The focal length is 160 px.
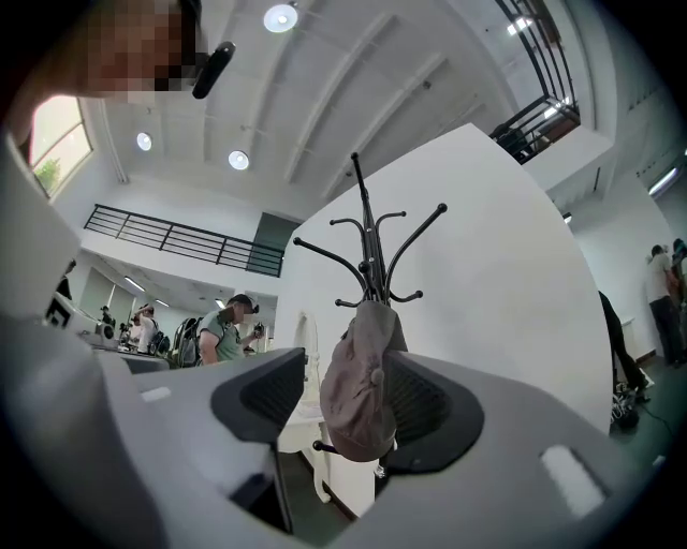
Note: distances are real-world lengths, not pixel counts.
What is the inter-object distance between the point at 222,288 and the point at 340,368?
4342 mm

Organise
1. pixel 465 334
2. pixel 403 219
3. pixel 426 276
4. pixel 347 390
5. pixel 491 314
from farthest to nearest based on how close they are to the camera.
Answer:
1. pixel 403 219
2. pixel 426 276
3. pixel 465 334
4. pixel 491 314
5. pixel 347 390

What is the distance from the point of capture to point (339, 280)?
3.758ft

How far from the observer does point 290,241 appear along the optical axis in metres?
3.77

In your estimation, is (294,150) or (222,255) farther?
(294,150)

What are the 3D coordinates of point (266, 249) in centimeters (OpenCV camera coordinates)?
(-217.8, -64.8, 421.0)

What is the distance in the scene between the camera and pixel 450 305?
445mm

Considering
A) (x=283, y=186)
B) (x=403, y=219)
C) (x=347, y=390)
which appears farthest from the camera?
(x=283, y=186)

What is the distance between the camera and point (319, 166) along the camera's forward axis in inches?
180.35

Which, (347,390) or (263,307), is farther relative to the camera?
(263,307)

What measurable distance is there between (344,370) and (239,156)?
16.279ft

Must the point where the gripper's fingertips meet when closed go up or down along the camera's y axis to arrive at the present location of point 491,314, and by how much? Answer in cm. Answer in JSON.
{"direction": "down", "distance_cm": 5.8}

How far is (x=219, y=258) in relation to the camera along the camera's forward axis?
3434 millimetres

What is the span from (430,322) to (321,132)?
201.51 inches

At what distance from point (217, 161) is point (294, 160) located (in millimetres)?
2649

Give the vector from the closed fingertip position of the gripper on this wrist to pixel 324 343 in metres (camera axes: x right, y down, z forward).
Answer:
(-0.144, 0.465, 1.015)

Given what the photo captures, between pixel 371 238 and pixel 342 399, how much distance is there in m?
0.35

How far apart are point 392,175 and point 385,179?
0.06 meters

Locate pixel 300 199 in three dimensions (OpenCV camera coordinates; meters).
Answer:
(-1.642, -2.631, 5.462)

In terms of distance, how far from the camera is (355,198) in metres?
1.22

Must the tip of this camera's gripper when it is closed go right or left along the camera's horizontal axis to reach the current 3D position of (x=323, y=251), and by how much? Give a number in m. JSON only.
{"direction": "left", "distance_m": 0.047}

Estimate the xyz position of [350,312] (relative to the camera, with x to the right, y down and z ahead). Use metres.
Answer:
(0.029, 0.237, 0.943)

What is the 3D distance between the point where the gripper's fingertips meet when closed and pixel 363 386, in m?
0.08

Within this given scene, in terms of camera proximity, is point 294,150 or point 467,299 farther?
point 294,150

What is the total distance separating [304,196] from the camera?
18.384 feet

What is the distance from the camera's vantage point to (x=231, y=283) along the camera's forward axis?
334.5 cm

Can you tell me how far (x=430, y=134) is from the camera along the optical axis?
10.488 feet
